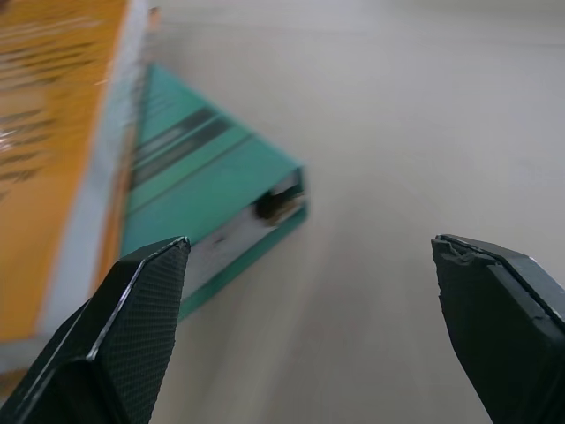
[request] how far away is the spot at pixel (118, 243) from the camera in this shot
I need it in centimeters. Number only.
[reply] 12.2
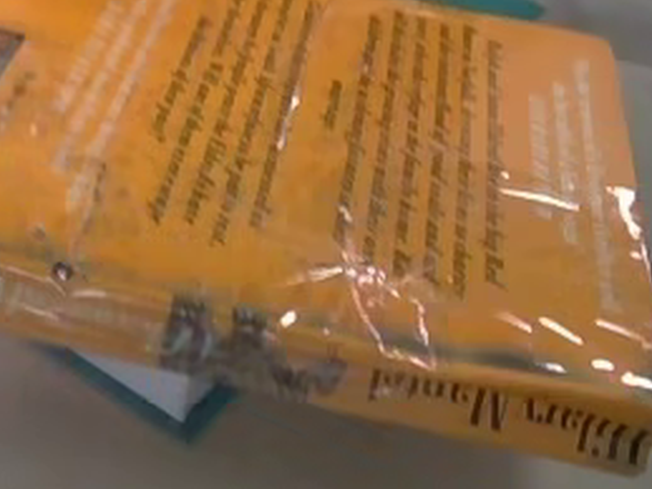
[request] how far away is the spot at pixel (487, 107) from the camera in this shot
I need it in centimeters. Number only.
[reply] 27.7
